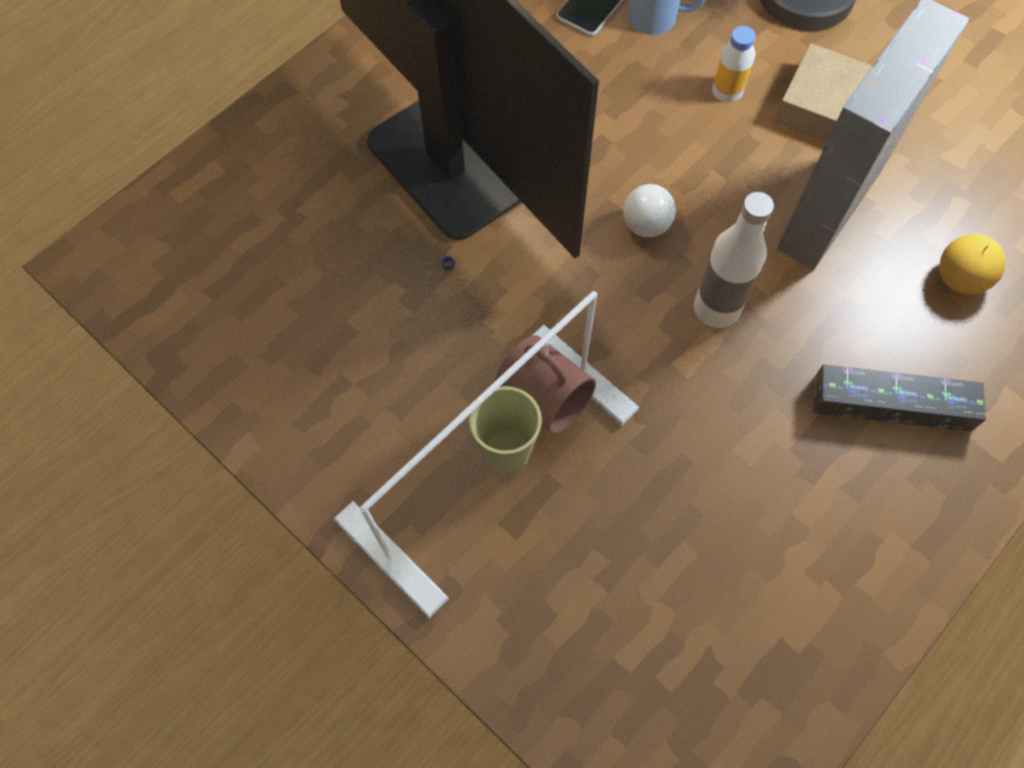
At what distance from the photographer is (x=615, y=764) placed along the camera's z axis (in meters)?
1.011

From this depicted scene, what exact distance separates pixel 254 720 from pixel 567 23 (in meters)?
1.412

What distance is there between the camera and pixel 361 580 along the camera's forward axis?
3.576 feet

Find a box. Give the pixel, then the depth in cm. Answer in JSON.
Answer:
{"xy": [899, 398], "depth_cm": 113.0}

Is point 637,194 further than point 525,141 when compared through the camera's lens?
Yes

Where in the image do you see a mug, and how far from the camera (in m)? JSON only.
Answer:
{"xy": [550, 383], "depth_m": 1.041}

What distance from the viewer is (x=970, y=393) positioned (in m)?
1.132

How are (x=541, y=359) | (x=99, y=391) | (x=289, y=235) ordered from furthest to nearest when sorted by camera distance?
(x=99, y=391), (x=289, y=235), (x=541, y=359)

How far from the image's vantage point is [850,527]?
111.0 centimetres

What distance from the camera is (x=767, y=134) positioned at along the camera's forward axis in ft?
4.365

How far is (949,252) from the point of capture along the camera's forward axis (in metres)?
1.196

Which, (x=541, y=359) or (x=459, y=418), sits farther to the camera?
(x=541, y=359)

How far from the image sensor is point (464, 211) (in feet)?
4.175

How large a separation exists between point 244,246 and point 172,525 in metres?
0.990

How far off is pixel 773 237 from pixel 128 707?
1.522m

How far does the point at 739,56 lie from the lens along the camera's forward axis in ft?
4.187

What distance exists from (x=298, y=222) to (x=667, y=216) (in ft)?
1.593

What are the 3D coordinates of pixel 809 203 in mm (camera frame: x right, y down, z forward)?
(356, -216, 1148)

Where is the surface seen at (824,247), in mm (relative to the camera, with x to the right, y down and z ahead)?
(389, -170, 1195)
